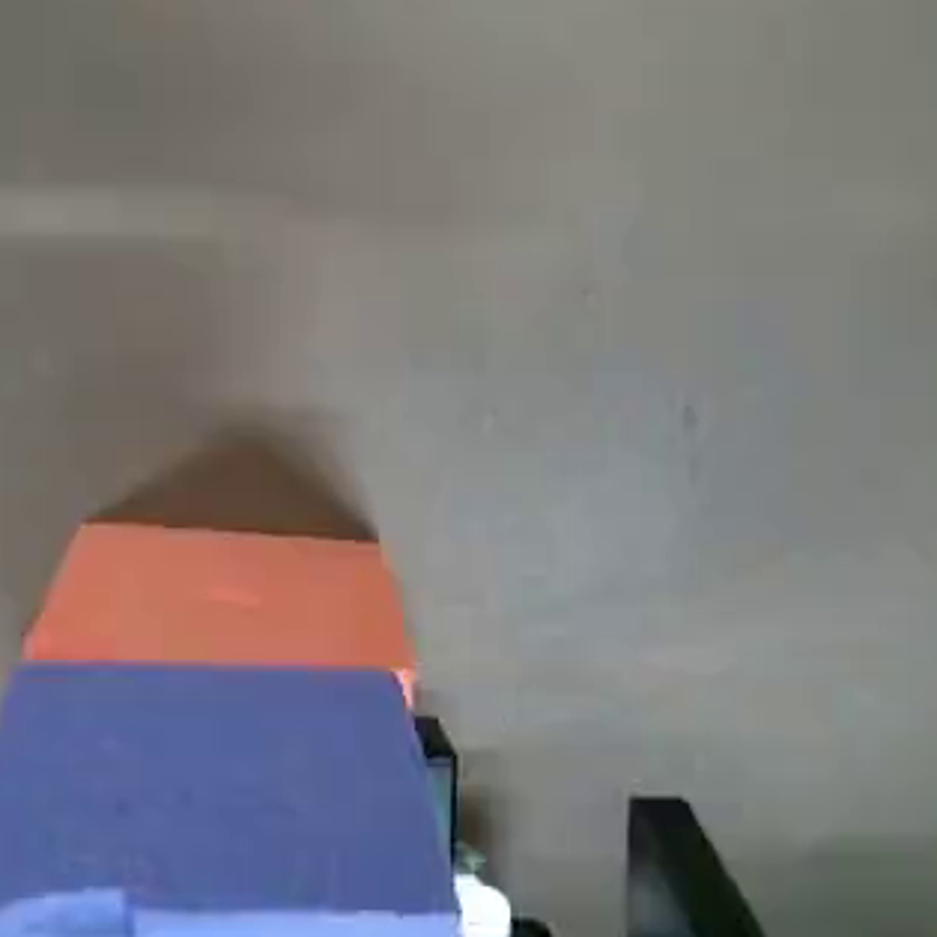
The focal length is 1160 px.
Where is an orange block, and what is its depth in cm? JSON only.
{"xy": [138, 592], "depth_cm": 19.6}
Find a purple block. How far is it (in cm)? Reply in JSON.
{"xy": [186, 905], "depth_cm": 11.3}
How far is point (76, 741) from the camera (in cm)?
14.0
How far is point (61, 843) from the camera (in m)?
0.120
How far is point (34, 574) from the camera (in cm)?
23.9
